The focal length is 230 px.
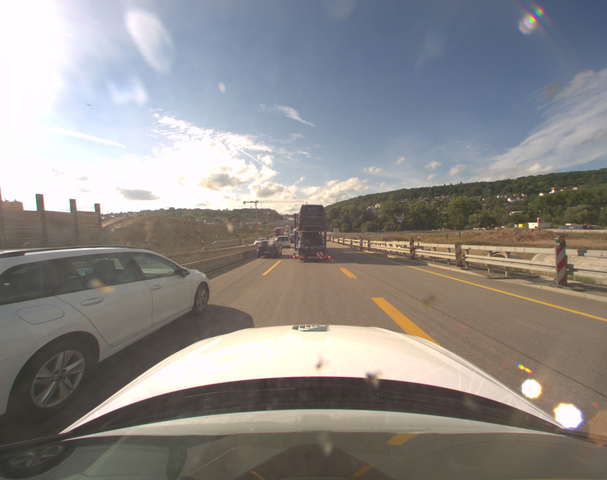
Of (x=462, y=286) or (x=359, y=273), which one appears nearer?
(x=462, y=286)

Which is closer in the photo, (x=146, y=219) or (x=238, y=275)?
(x=238, y=275)

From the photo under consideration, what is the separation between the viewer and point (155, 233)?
103 ft

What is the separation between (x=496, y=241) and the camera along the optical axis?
229ft

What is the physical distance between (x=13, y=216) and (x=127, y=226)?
9145 millimetres

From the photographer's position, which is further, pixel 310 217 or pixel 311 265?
pixel 310 217

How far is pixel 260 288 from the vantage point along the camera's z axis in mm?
7140

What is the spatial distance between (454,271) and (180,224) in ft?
145

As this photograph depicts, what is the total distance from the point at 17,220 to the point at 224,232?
41.4 m

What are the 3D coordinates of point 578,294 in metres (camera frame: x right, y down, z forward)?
(6.94, 1.41, 5.81)

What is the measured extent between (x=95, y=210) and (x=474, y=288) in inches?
1499

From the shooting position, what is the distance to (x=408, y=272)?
9.96 m

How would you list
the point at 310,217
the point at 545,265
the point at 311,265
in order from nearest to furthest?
the point at 545,265, the point at 311,265, the point at 310,217

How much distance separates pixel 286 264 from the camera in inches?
541

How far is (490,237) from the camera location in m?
74.3

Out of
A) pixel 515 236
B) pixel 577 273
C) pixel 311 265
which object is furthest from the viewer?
pixel 515 236

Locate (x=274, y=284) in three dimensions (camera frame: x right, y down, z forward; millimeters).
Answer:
(-1137, 1523, 7689)

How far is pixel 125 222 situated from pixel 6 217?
12256 millimetres

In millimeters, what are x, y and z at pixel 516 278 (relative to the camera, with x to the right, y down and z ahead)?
(7977, 1507, 8678)

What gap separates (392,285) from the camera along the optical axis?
7.24 metres

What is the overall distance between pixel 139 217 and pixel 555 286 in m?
44.5

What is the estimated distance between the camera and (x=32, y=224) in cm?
2110

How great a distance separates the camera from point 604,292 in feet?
19.2
